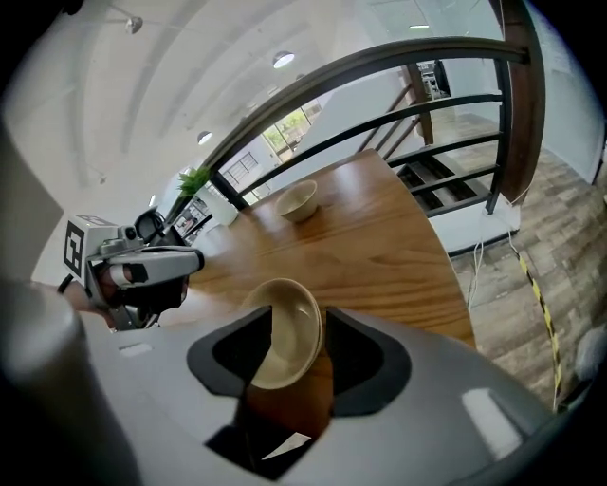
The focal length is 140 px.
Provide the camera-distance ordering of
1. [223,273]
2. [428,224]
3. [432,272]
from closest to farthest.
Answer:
[432,272], [428,224], [223,273]

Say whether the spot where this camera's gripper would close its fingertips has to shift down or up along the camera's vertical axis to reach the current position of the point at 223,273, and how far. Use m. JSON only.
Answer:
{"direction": "down", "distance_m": 0.051}

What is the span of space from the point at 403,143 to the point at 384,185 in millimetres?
2038

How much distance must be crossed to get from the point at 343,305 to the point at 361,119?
2.103 metres

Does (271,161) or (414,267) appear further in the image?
(271,161)

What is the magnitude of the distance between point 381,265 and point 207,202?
68.7 cm

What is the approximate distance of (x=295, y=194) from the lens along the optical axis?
0.368 m

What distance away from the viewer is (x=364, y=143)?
5.252 feet

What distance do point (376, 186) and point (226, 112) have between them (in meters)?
7.122

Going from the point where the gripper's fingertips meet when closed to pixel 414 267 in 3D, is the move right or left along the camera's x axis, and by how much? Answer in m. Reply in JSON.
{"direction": "right", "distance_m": 0.141}

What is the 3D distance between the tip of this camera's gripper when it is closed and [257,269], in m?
0.217

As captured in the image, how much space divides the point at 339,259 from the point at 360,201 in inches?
5.10

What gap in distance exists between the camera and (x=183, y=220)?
15.558 feet

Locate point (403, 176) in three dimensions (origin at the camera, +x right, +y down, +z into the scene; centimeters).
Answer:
(142.7, -85.4, 164.6)

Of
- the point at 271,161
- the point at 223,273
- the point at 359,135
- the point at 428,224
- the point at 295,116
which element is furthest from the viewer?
the point at 271,161

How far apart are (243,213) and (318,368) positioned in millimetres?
641

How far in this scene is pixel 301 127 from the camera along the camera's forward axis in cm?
620.1

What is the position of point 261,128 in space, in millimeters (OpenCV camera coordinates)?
(-147, -417, 463)

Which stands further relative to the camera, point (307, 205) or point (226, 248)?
point (226, 248)

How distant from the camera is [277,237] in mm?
342

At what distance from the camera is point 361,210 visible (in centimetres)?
24.6

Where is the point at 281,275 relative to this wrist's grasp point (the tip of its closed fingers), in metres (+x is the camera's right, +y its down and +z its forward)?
(-0.027, 0.015, 0.147)

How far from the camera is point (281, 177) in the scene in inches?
88.32

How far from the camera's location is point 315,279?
8.25 inches

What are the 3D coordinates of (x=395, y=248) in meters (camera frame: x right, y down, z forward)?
(0.126, 0.013, 0.168)

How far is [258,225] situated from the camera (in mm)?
453

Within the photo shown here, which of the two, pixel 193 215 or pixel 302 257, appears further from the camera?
pixel 193 215
